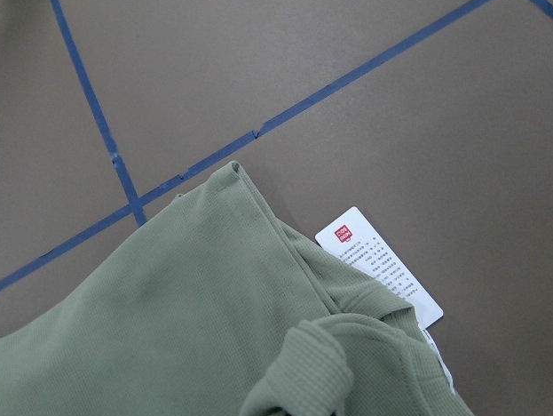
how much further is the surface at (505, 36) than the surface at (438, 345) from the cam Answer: 0.066 metres
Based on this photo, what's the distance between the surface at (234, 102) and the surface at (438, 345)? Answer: 0.265 metres
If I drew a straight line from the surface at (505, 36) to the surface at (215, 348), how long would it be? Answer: 0.349 metres
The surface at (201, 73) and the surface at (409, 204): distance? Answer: 0.238 metres
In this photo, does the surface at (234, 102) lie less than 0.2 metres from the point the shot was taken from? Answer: No
